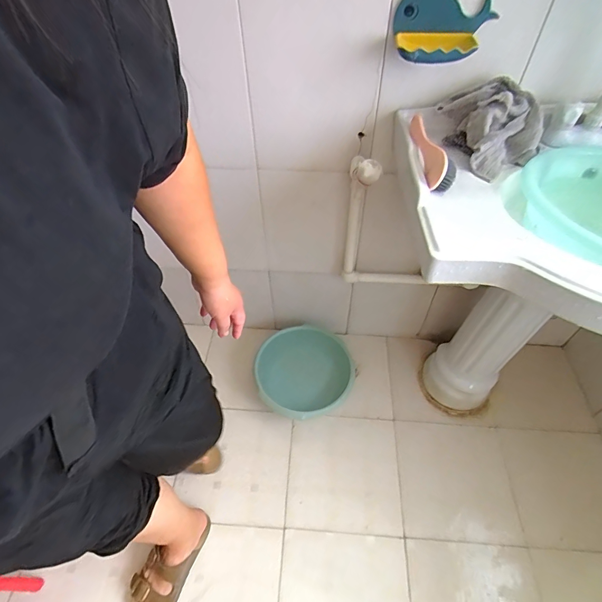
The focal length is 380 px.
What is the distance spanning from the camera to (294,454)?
1.05 m

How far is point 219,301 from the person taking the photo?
535 mm

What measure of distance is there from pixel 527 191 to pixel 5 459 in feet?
2.23

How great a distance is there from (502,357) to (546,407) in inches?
18.66

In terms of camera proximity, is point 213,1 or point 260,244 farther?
point 260,244

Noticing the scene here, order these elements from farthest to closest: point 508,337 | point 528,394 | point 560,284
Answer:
1. point 528,394
2. point 508,337
3. point 560,284

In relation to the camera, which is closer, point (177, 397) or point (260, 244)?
point (177, 397)

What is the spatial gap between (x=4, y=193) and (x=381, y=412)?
1.13 m

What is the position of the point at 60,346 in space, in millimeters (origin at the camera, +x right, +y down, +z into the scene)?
(-122, 23, 193)

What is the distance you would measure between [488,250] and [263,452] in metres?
0.82

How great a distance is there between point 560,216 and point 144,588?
107.0 cm

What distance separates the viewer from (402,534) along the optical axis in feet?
3.11

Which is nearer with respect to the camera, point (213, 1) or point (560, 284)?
point (560, 284)

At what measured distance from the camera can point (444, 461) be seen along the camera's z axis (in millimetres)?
1063

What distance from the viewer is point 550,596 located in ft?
2.91

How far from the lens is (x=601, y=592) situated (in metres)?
0.88

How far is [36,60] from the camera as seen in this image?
0.518 feet

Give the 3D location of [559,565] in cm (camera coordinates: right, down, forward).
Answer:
(63.0, 64.4, 92.5)

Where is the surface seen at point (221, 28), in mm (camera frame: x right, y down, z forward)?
(-142, -487, 678)

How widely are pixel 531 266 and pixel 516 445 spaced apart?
2.694 ft

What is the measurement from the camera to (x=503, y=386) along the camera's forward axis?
135.5 cm

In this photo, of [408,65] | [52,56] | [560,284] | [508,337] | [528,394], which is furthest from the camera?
[528,394]

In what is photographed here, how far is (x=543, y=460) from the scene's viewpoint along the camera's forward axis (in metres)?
1.06
